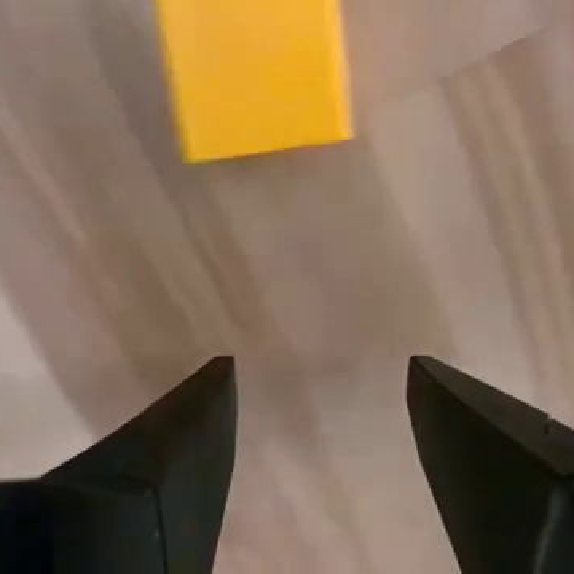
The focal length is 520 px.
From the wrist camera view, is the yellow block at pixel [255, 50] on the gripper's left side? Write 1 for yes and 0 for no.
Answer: 1
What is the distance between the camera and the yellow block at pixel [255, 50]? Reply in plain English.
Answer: Approximately 8.9 centimetres.
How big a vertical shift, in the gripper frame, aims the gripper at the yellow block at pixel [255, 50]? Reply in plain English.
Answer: Around 6.3 centimetres up, I think.
